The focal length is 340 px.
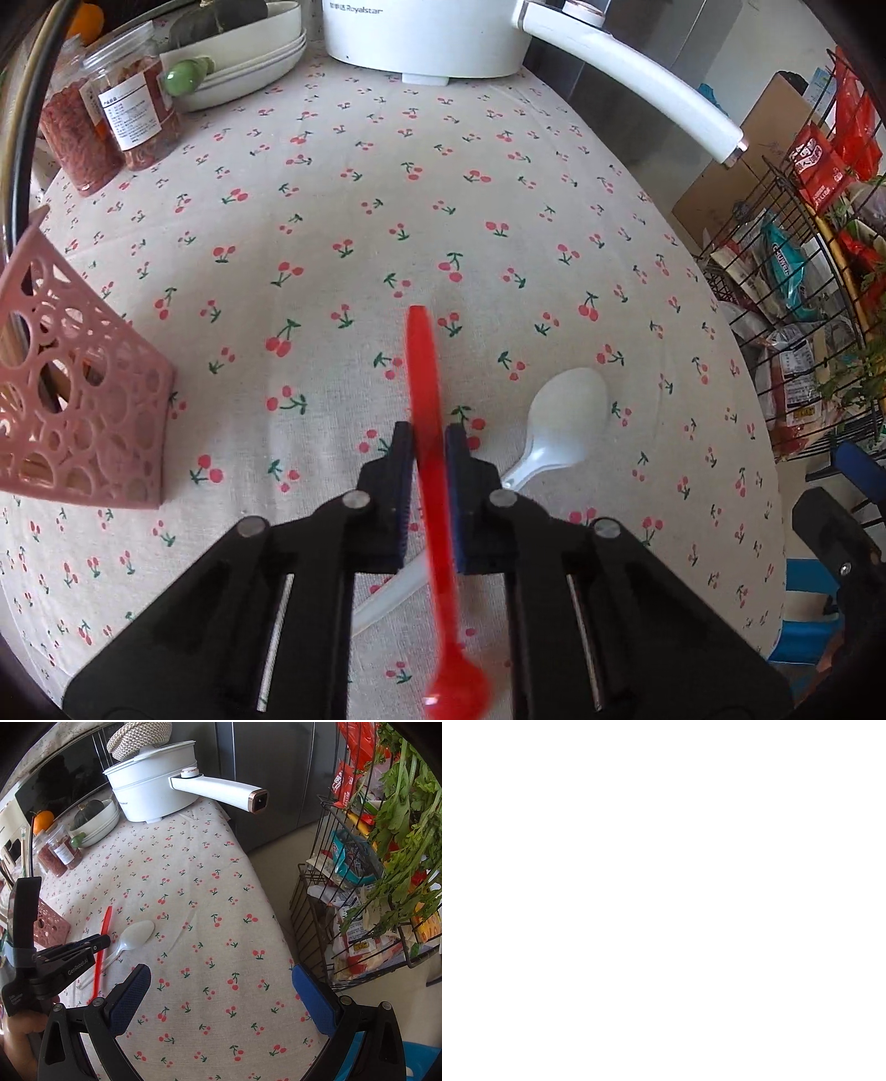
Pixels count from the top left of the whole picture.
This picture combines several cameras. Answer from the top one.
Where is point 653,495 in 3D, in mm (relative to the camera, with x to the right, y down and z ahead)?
(108, 70, 125)

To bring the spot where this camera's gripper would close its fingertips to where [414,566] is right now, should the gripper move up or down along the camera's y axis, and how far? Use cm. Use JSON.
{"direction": "down", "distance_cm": 4.5}

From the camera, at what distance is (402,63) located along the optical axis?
0.218m

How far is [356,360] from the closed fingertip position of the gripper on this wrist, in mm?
42

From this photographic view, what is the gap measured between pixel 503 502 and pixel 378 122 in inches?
9.73

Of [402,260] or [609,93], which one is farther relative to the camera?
[609,93]

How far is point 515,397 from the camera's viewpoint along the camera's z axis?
14.0 cm

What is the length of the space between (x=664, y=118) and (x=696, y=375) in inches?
37.36

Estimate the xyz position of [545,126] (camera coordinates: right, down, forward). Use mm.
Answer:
(102, -192, 237)

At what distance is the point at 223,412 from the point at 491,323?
0.405 feet

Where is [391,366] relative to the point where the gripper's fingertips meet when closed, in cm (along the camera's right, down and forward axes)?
(-1.5, -2.7, 0.8)

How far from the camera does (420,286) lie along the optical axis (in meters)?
0.156

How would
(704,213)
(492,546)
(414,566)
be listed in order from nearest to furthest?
(492,546), (414,566), (704,213)

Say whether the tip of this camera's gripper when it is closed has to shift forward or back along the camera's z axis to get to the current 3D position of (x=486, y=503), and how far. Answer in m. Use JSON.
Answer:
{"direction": "back", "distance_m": 0.052}

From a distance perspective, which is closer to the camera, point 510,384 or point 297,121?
point 510,384

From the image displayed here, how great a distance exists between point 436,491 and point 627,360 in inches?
4.57

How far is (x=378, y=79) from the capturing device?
0.240 meters

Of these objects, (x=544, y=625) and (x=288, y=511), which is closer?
(x=544, y=625)

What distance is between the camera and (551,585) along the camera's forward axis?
0.167 feet

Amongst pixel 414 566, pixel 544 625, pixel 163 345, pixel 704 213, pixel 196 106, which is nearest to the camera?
pixel 544 625

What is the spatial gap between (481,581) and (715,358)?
0.192 metres

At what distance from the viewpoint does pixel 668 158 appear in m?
0.890

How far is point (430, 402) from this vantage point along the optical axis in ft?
0.411

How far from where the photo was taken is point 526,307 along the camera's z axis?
0.520 feet

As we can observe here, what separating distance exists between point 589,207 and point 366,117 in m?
0.175

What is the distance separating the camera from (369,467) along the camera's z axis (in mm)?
96

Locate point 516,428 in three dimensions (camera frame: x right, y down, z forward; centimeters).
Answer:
(3.6, 3.3, 13.4)
